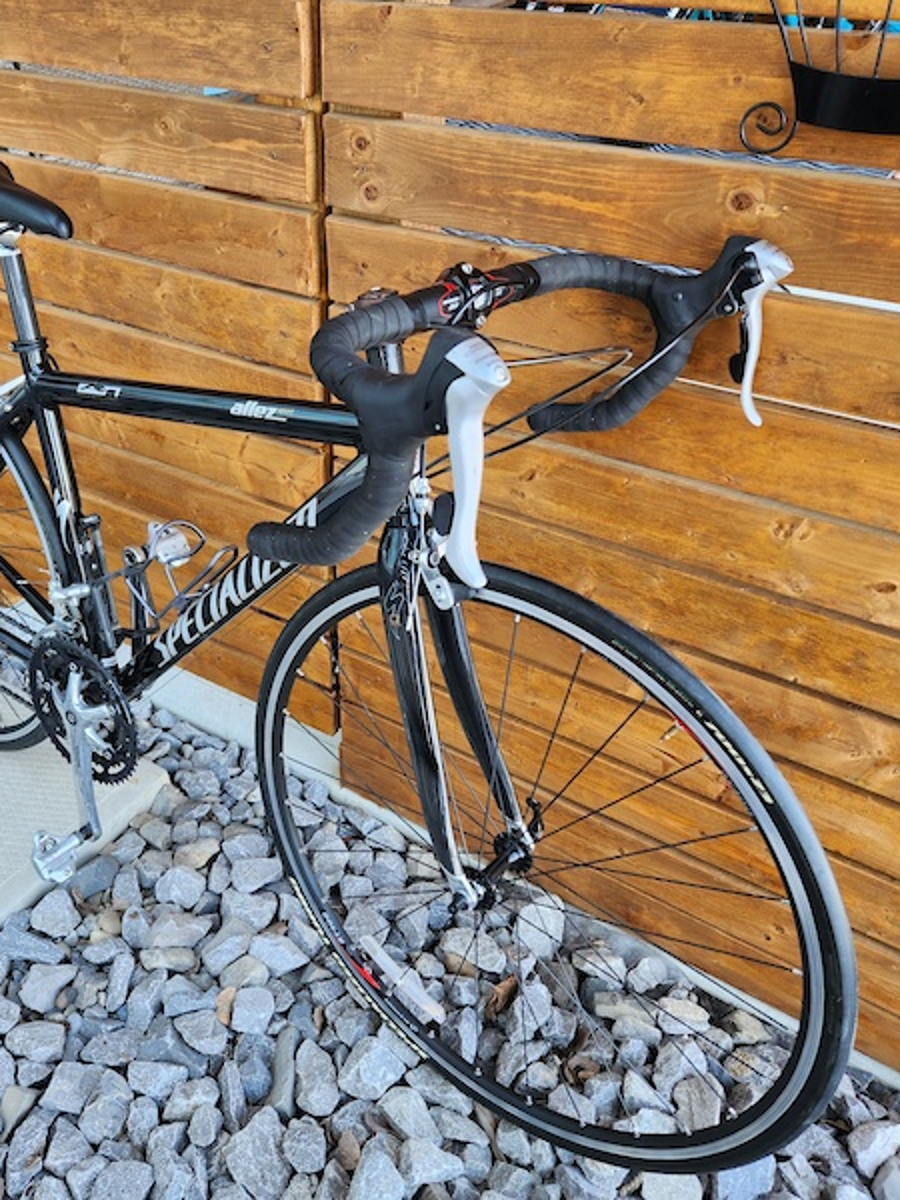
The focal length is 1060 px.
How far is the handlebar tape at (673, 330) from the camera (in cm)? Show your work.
Opposite edges: (529, 268), (757, 269)
Actual size ≈ 20.6 cm
Size in the image = √((757 − 529)² + (269 − 268)²) = 228 px
Depth = focal length × actual size ÷ size in the image = 1060 × 20.6 ÷ 228 = 95.8 cm
